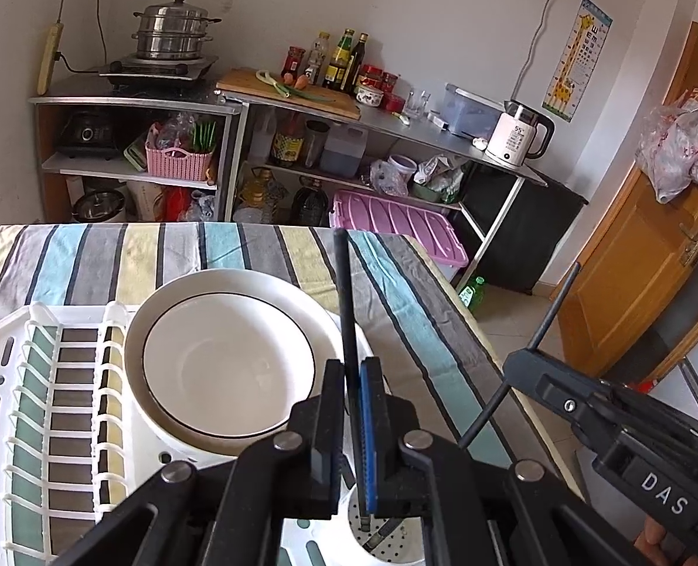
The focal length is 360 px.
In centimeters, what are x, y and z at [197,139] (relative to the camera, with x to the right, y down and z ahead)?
(-46.9, -44.3, 98.1)

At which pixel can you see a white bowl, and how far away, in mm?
(227, 360), 245 mm

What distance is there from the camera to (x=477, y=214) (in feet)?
5.00

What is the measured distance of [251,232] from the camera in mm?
453

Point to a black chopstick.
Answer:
[347,307]

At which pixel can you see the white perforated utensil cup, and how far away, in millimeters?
(391, 541), 169 millimeters

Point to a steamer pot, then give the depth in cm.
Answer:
[174,29], 80.8 cm

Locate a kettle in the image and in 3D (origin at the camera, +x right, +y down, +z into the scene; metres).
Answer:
(520,134), at (0.595, -0.512, 1.075)

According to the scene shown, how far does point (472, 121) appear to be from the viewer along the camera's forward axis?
1.26m

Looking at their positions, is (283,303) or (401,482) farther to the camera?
(283,303)

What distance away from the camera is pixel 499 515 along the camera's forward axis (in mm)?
63

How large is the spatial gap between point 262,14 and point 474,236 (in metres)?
1.27

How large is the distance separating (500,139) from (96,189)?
5.023 feet

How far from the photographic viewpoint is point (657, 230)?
1.16 m

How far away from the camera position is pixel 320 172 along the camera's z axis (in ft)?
4.59

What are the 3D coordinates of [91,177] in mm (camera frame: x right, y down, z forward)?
(-993, -400, 1085)

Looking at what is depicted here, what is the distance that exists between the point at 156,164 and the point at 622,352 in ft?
6.22

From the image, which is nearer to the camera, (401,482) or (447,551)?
(447,551)

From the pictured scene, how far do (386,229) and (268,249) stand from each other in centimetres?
96.1

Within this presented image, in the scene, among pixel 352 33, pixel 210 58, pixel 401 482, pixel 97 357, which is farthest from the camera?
pixel 352 33

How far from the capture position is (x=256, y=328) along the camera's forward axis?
262 mm

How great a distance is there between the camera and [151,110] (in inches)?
40.06

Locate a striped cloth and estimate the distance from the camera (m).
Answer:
(414,284), 0.478 m
